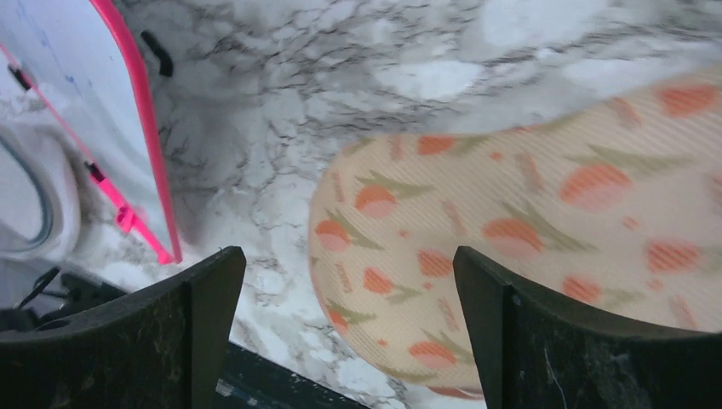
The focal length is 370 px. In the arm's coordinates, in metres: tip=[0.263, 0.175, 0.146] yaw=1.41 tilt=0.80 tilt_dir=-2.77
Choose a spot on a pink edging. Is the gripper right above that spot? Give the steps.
Pink edging: pixel (146, 98)
Where the gripper would land: (413, 212)
Offset right in the picture: about -0.101 m
Offset up in the picture: about 0.065 m
Picture right, in the arm's axes = (cos(yaw), sin(yaw)) = (cos(1.41), sin(1.41)) = (0.160, 0.987)
Picture up, in the arm's axes = (-sin(yaw), cos(yaw)) = (-0.987, 0.160)
Move = offset right * picture right + offset up * picture up = -0.101 * (0.160, 0.987) + 0.065 * (-0.987, 0.160) = (-0.080, -0.089) m
Goal = tip + move = (0.263, 0.175) + (-0.080, -0.089) = (0.183, 0.086) m
Length of the move = sqrt((-0.080)^2 + (-0.089)^2) = 0.120 m
Lined up (within 0.02 m)? 0.120 >= 0.02, so no
